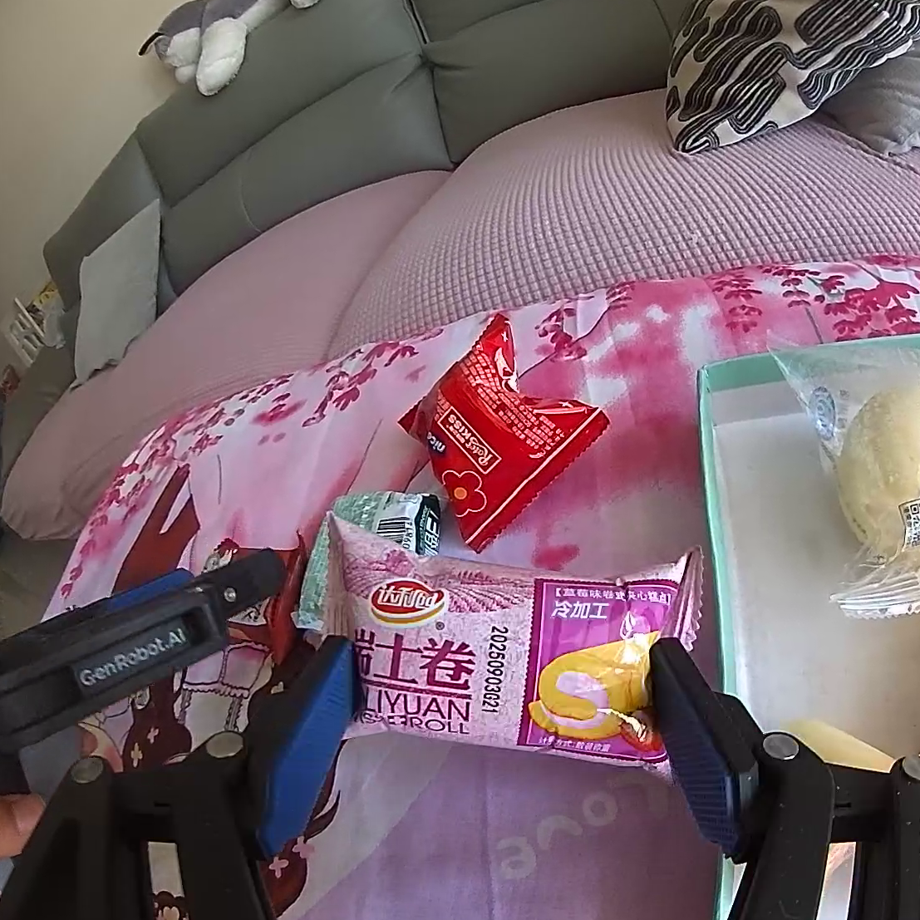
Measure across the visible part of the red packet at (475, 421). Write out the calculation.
Physical size: about 5.8 cm
Opposite edges: (436, 384), (545, 489)
Apparent size = sqrt((545 - 436)^2 + (489 - 384)^2) = 151 px
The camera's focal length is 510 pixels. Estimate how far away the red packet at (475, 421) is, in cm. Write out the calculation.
Distance from the camera = focal length * physical size / apparent size = 510 * 5.8 / 151 = 19.6 cm
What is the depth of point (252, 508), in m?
0.28
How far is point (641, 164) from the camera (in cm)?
33.3
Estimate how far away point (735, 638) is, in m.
0.14
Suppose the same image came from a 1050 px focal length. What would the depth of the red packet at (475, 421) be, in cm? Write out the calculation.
Distance from the camera = focal length * physical size / apparent size = 1050 * 5.8 / 151 = 40.3 cm
